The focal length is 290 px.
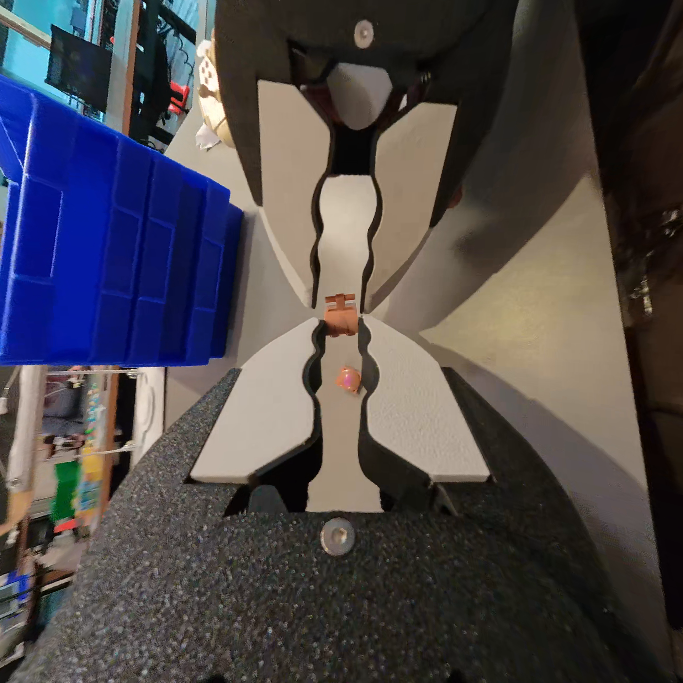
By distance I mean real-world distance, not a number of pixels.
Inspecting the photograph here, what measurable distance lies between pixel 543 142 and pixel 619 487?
0.163 meters

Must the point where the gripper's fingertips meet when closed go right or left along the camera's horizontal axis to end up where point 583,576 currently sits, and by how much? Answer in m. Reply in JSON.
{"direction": "right", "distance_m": 0.042}

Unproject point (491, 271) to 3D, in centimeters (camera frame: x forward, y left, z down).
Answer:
(15.6, -8.2, -3.8)

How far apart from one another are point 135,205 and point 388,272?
263mm

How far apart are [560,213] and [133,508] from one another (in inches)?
7.57

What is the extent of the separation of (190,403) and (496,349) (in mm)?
413

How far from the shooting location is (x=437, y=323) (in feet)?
0.571

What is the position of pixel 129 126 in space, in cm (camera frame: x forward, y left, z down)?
(167.0, 123.4, -125.5)

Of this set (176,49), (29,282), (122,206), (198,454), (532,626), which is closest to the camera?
(532,626)

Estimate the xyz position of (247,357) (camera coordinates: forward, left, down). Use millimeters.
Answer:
(319, 104, 18)

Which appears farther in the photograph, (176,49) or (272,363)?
(176,49)

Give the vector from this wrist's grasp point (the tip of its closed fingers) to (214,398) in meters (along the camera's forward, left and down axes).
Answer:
(-0.061, 0.036, 0.026)

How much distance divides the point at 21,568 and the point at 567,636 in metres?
5.053

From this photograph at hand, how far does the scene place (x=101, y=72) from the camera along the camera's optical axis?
226.2cm

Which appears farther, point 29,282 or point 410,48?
point 29,282

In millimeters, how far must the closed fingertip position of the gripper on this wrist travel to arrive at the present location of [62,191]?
258

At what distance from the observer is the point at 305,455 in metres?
0.070

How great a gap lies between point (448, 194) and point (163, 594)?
0.456 feet

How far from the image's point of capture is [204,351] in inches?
12.72

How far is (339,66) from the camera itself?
108 millimetres

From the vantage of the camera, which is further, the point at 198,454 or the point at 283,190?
the point at 283,190

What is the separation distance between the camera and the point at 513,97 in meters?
0.156

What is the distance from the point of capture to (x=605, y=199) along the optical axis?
0.465ft

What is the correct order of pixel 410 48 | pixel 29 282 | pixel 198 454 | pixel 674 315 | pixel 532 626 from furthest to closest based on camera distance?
pixel 29 282
pixel 674 315
pixel 410 48
pixel 198 454
pixel 532 626

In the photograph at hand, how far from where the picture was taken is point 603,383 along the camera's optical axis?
122 millimetres

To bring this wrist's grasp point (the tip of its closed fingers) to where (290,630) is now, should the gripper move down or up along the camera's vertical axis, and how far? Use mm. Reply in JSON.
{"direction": "down", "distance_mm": 50}

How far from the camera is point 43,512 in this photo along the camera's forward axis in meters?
4.398
